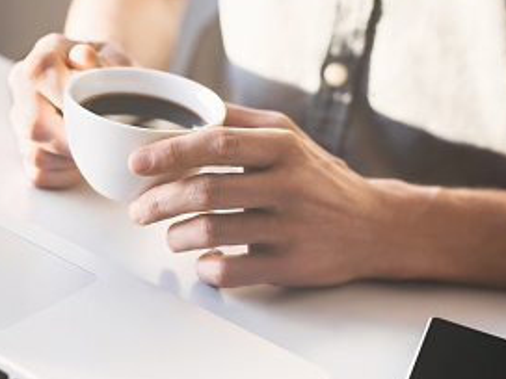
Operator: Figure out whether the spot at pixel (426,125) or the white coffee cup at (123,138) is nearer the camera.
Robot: the white coffee cup at (123,138)
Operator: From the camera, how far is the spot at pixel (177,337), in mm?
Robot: 841 millimetres
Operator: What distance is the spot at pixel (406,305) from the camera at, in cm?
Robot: 94.1 centimetres
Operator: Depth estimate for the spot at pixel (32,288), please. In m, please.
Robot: 0.864 metres
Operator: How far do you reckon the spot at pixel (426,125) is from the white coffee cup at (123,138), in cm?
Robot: 46.1 centimetres
